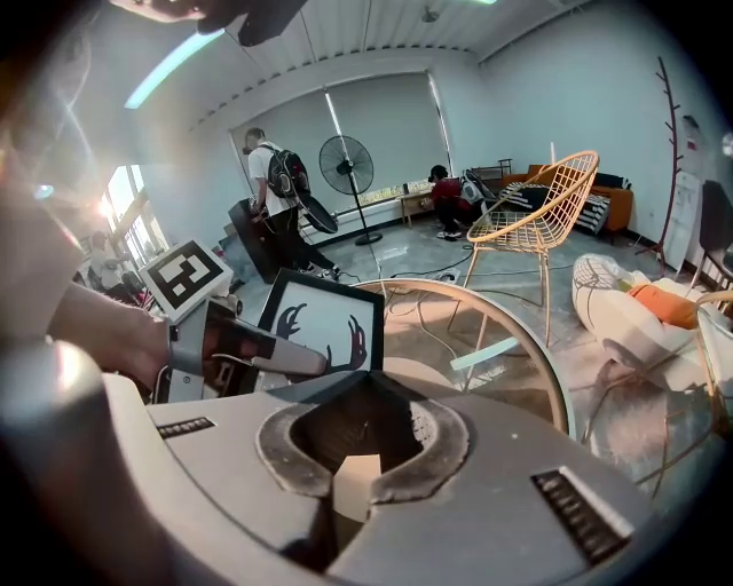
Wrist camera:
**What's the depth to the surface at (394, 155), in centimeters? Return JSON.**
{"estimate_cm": 248.0}

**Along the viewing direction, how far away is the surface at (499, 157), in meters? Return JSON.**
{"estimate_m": 2.289}

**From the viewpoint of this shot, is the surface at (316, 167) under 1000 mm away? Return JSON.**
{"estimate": false}

